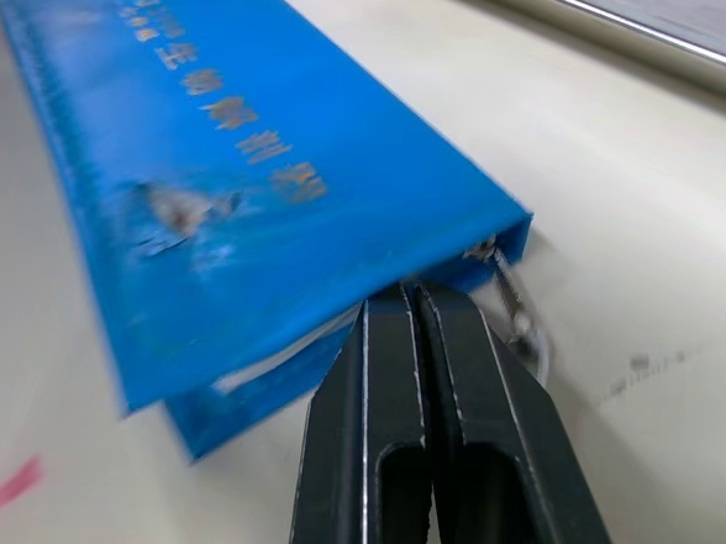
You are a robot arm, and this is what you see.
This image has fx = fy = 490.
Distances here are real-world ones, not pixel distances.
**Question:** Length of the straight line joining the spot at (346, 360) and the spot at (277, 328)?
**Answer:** ~1.9cm

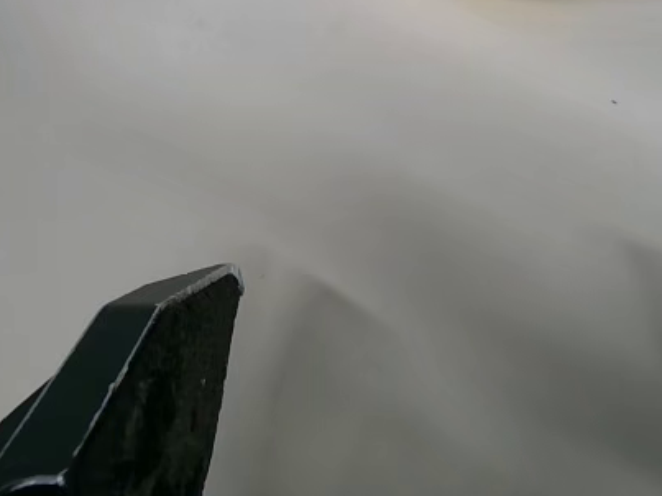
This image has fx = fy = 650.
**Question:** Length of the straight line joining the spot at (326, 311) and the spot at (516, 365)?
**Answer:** ~3.6cm

